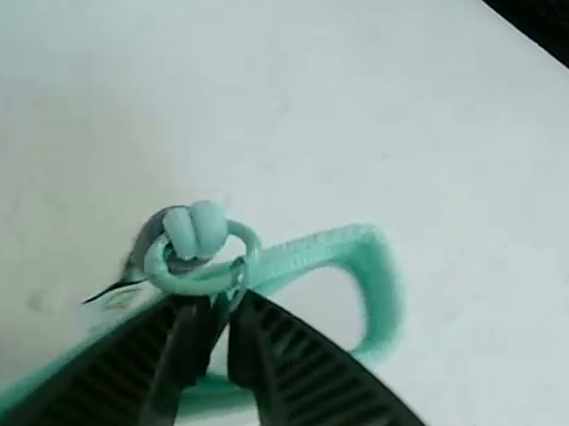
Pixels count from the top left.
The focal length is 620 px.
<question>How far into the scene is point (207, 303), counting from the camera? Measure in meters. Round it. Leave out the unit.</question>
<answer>0.13</answer>
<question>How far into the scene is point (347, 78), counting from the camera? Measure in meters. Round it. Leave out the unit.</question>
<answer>0.32</answer>
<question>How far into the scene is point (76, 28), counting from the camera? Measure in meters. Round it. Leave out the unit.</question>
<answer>0.30</answer>
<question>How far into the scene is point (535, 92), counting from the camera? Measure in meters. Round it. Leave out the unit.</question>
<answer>0.34</answer>
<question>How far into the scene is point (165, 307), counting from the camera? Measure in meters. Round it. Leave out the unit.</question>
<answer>0.13</answer>
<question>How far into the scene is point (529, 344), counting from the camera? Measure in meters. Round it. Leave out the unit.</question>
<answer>0.32</answer>
